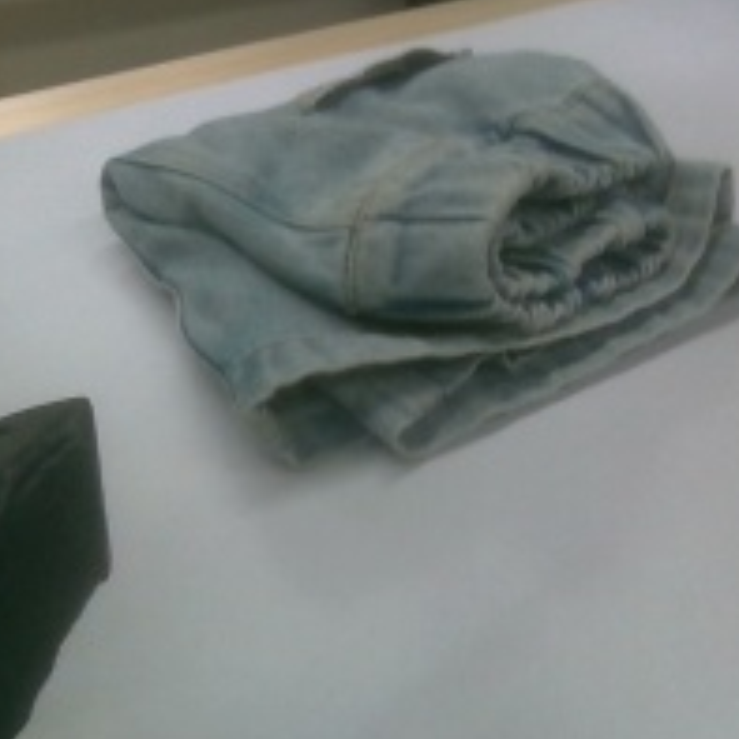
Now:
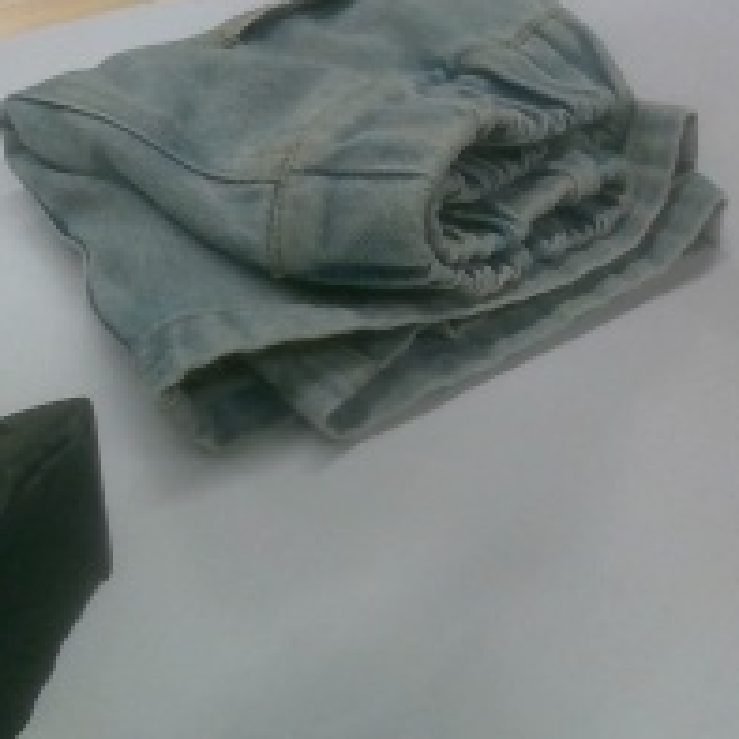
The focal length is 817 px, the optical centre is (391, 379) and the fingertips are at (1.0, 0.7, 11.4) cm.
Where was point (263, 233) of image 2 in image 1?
[339, 273]
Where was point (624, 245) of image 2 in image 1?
[667, 287]
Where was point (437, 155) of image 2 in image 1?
[497, 201]
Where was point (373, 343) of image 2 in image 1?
[439, 370]
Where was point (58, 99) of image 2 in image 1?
[155, 160]
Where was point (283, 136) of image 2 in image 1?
[357, 189]
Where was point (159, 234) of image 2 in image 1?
[246, 276]
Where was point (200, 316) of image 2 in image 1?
[287, 343]
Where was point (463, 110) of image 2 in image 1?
[519, 164]
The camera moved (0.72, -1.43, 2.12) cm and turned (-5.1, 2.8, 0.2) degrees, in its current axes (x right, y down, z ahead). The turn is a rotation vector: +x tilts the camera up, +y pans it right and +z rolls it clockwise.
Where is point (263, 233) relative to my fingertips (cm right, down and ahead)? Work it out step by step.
Match in image 1: (339, 273)
Lens distortion: small
Corrected for the turn = (339, 273) rotated by (5.1, -2.8, -0.2) degrees = (297, 198)
Parallax in y = 198 − 233 = -35 px
Pixels from centre = 198 − 379 = -181 px
Depth = (focal length × move down − pixels from centre × move ahead) ÷ parallax = (817 × (-1.43) − (-181) × 2.12) ÷ (-35) = (-1168.31 − (-383.72)) ÷ (-35) = -784.59 ÷ (-35) = 22.4 cm
Right of the camera = (x − centre x) × depth ÷ focal length = (263 − 391) × 22.4 ÷ 817 = -3.5 cm
Down from the camera = (y − centre y) × depth ÷ focal length = (233 − 379) × 22.4 ÷ 817 = -4.0 cm
Offset = (right, down, depth) − fingertips = (-3.5, -4.0, 22.4) − (1.0, 0.7, 11.4) = (-4.5, -4.7, 11.0) cm
Would closing now pinch that exact spot? no
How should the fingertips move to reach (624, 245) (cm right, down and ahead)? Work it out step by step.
Match in image 1: (667, 287)
Lens distortion: small
Corrected for the turn = (667, 287) rotated by (5.1, -2.8, -0.2) degrees = (626, 213)
Parallax in y = 213 − 245 = -32 px
Pixels from centre = 213 − 379 = -166 px
Depth = (focal length × move down − pixels from centre × move ahead) ÷ parallax = (817 × (-1.43) − (-166) × 2.12) ÷ (-32) = (-1168.31 − (-351.92)) ÷ (-32) = -816.39 ÷ (-32) = 25.5 cm
Right of the camera = (x − centre x) × depth ÷ focal length = (624 − 391) × 25.5 ÷ 817 = 7.3 cm
Down from the camera = (y − centre y) × depth ÷ focal length = (245 − 379) × 25.5 ÷ 817 = -4.2 cm
Offset = (right, down, depth) − fingertips = (7.3, -4.2, 25.5) − (1.0, 0.7, 11.4) = (6.3, -4.9, 14.1) cm
Would closing now pinch that exact spot? no
